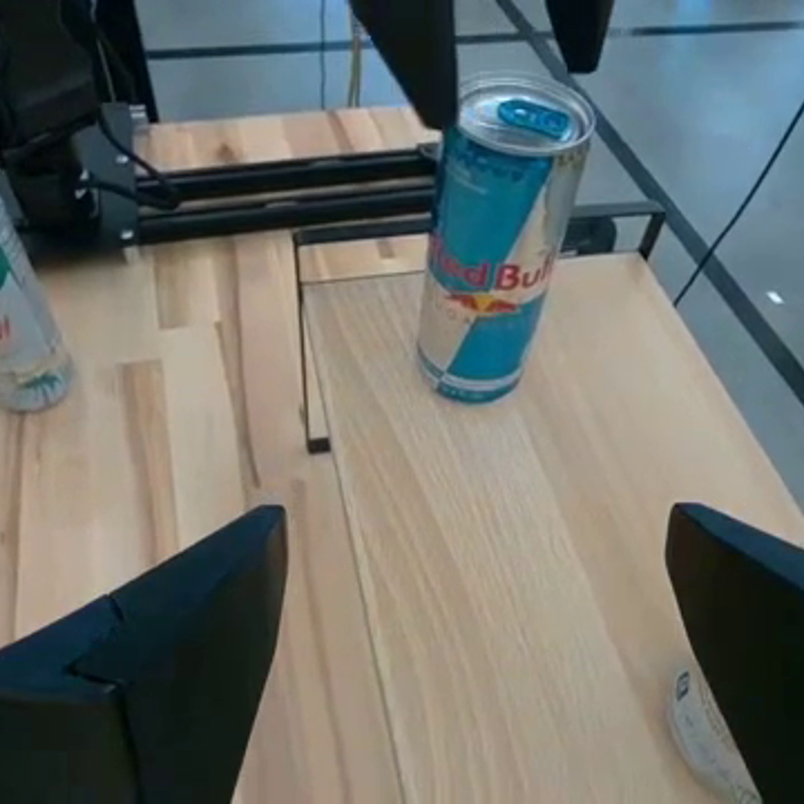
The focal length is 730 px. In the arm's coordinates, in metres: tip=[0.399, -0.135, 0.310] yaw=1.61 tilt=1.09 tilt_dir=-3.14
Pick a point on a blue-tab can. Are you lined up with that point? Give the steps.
Blue-tab can: pixel (517, 141)
Spot straight below the gripper: below the image
Gap right in the image ≈ 0.025 m
Gap up in the image ≈ 0.170 m
Image right, in the arm's axes = (cos(yaw), sin(yaw)) = (cos(1.61), sin(1.61)) = (-0.039, 0.999)
Image up, in the arm's axes = (-sin(yaw), cos(yaw)) = (-0.999, -0.039)
Move = gap right * image right + gap up * image up = 0.025 * (-0.039, 0.999) + 0.170 * (-0.999, -0.039) = (-0.171, 0.018) m
Target = tip + move = (0.399, -0.135) + (-0.171, 0.018) = (0.228, -0.117) m
Length of the move = sqrt((-0.171)^2 + 0.018^2) = 0.172 m
Lined up (within 0.02 m)? 0.172 >= 0.02, so no
